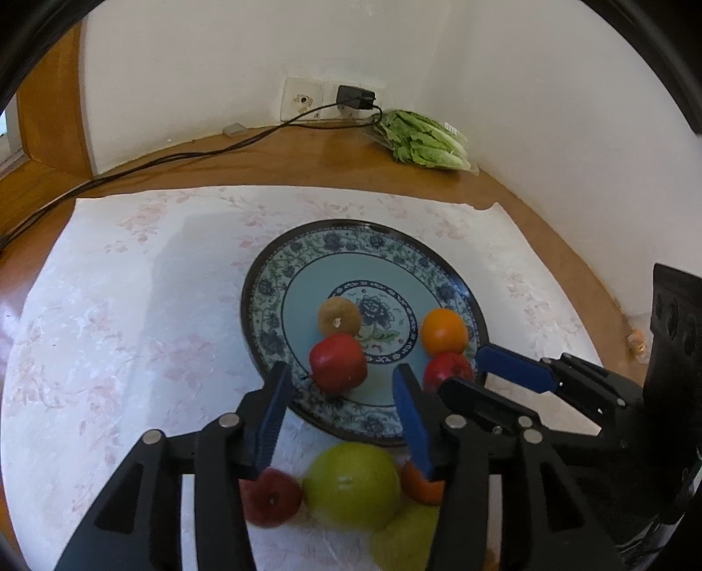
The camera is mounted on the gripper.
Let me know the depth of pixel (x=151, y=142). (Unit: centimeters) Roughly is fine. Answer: Close to 27 centimeters.
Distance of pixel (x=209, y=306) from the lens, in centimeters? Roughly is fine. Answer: Close to 16 centimeters.
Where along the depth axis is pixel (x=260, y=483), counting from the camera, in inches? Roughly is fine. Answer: Approximately 4 inches.
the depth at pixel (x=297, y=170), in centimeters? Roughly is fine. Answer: 31 centimeters or so.
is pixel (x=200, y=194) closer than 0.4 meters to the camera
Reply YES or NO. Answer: YES
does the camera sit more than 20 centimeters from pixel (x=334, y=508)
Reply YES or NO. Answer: NO
